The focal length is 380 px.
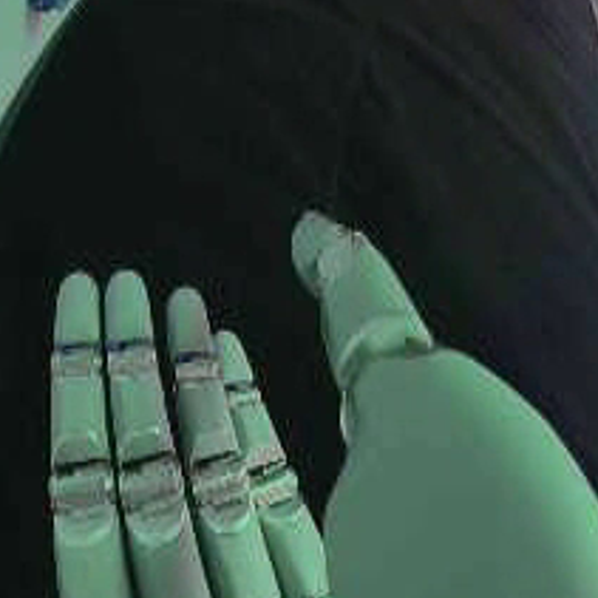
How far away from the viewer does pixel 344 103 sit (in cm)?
76.6

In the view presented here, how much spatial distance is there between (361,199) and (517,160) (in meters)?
0.581

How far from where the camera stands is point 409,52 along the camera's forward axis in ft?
2.895

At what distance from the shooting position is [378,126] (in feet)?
2.586

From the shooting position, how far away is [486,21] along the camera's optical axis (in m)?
1.086

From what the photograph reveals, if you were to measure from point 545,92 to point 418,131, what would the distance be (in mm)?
765

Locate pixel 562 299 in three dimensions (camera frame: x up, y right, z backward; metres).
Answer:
(0.028, 0.753, -0.943)

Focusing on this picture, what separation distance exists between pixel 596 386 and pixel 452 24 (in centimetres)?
99.2

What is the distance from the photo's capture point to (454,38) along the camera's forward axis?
98.0cm

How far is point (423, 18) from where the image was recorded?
0.939 meters

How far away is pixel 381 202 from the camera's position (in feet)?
2.464

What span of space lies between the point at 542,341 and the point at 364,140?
61.0cm

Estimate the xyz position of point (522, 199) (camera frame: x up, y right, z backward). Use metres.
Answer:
(0.244, 0.609, -0.950)

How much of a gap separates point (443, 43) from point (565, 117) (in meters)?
0.657

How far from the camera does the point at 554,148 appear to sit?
3.623 feet

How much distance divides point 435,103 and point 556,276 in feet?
1.728

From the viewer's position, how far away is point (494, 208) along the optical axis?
885 millimetres

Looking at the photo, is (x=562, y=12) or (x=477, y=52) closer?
(x=477, y=52)

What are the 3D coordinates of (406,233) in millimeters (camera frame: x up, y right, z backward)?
(110, 215, -759)
